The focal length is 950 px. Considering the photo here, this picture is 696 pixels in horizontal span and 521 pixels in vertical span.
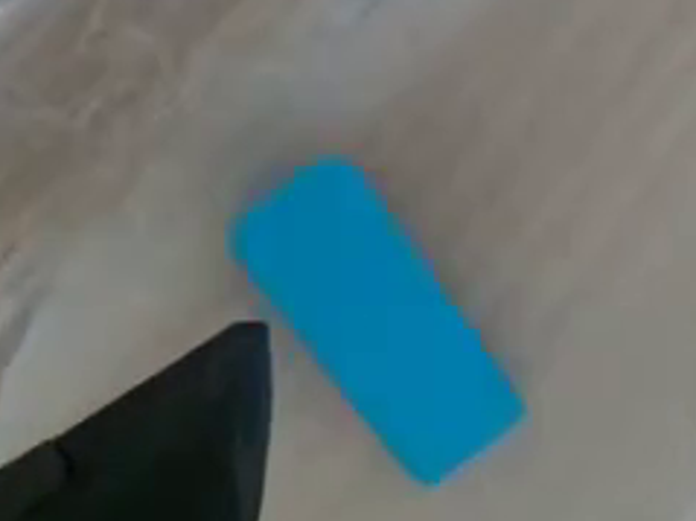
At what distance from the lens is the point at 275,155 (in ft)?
0.51

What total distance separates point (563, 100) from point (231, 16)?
0.06m

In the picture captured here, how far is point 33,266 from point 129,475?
89 mm

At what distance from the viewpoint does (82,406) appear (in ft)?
0.53

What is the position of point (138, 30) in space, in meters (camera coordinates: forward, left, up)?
(0.145, 0.032, 0.036)

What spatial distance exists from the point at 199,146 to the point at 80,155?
18 millimetres

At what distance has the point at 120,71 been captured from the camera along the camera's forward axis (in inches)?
5.76

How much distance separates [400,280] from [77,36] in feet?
0.21

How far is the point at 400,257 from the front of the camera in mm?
155

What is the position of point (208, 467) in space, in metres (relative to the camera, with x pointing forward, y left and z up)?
(0.084, 0.012, -0.018)

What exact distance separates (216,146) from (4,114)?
32 millimetres

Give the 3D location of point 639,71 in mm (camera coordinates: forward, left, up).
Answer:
(162, -51, 33)

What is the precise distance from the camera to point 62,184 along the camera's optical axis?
15.0 centimetres

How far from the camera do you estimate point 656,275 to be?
174mm

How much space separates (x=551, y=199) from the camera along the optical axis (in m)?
0.17

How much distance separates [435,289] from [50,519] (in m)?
0.10

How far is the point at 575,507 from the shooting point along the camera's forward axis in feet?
0.61

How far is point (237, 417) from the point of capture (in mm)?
92
